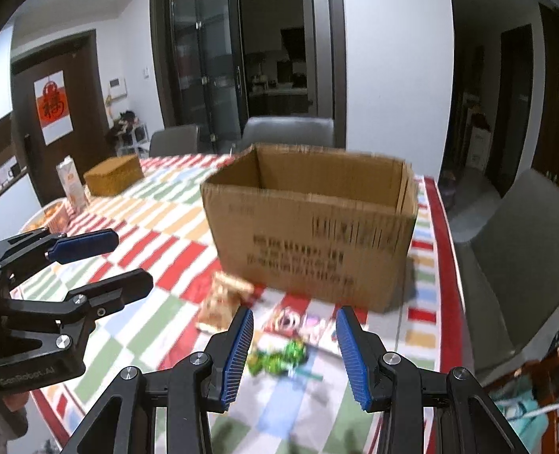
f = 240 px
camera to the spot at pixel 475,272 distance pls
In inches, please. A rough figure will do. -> The spot at pixel 475,272 has a depth from the camera of 23 inches.
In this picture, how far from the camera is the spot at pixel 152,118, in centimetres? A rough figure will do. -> The depth of the spot at pixel 152,118 is 189 centimetres.
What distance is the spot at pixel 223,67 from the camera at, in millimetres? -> The spot at pixel 223,67 lies at roughly 1493 millimetres from the camera.
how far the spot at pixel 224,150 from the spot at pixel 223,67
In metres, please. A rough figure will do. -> The segment joining the spot at pixel 224,150 and the spot at pixel 223,67 has a length of 0.71 metres.
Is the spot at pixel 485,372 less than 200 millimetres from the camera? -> no
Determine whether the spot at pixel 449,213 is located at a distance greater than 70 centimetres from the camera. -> yes
